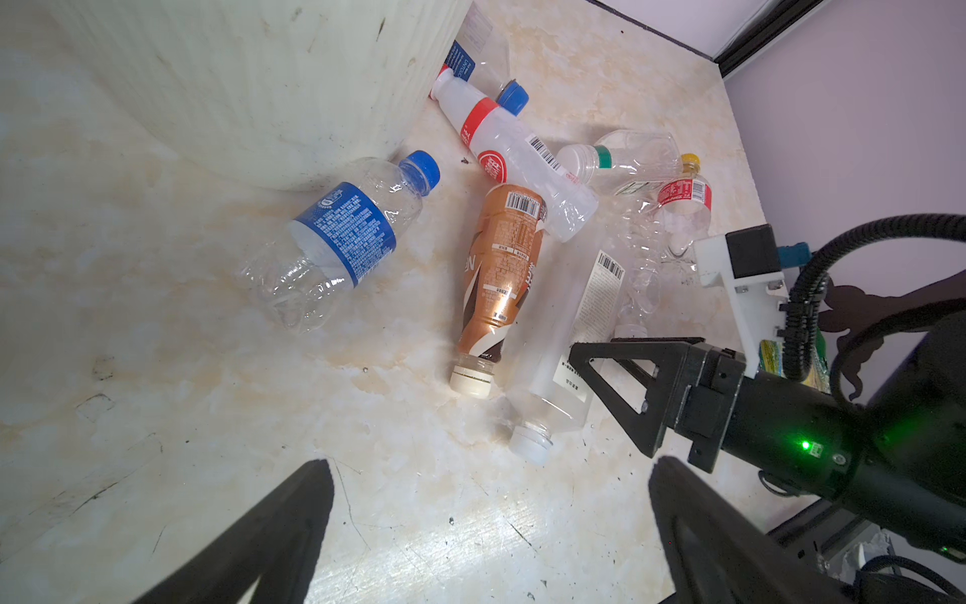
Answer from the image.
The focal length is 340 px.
Question: Distance and direction, both horizontal and vertical, from the gripper's aim to the blue-labelled bottle seen at (x=337, y=240)? Roughly is fine.
Answer: left: 0.09 m, then up: 0.02 m

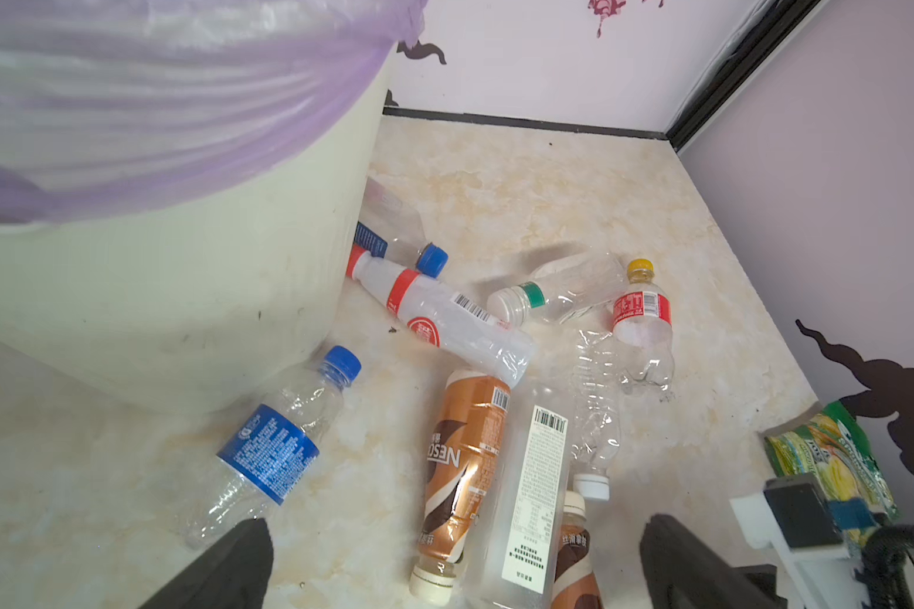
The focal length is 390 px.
Question: Distance and direction, both horizontal and vertical, from the gripper's aim to the lilac bag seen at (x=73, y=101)? Roughly is fine.
Answer: left: 0.08 m, then up: 0.09 m

